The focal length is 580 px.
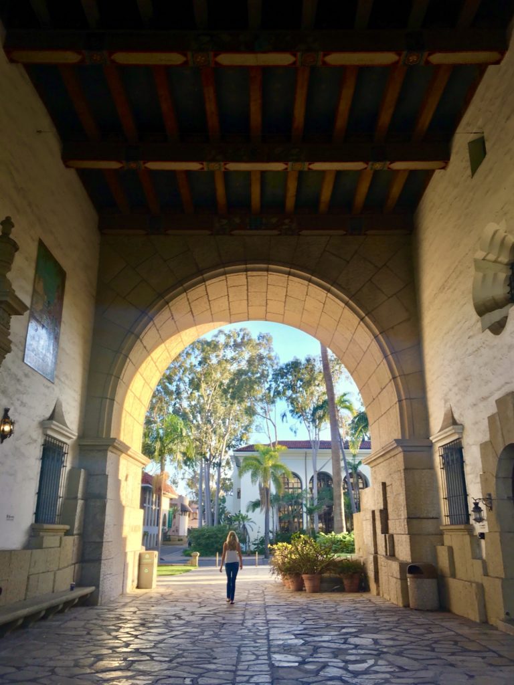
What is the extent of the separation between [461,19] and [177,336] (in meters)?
7.79

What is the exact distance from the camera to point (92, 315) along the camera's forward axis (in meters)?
10.3

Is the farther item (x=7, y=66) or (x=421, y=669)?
(x=7, y=66)

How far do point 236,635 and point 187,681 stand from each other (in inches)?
81.1

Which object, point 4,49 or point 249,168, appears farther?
point 249,168

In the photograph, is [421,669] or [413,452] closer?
[421,669]

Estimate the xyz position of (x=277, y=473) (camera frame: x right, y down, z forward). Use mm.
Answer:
(1068, 6883, 30609)

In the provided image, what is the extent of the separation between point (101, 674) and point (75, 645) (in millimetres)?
1364

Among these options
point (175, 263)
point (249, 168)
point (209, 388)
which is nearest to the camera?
point (249, 168)

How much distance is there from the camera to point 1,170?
6.66 m

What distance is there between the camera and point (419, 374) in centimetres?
969

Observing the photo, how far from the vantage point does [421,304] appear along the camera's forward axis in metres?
9.88

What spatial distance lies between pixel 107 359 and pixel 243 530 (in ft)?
87.0

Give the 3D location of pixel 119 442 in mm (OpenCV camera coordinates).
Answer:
(-2284, 1661, 9711)

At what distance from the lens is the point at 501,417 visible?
6.45m

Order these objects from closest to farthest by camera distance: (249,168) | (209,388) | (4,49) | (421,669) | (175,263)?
(421,669) → (4,49) → (249,168) → (175,263) → (209,388)

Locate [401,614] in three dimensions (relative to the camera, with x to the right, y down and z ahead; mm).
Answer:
(1907, 3598, 7734)

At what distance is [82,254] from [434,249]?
571 cm

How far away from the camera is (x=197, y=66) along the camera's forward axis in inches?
281

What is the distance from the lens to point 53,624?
696 cm

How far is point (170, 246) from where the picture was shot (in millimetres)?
10664

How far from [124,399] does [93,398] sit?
0.73 m

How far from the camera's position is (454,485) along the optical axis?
27.1 ft
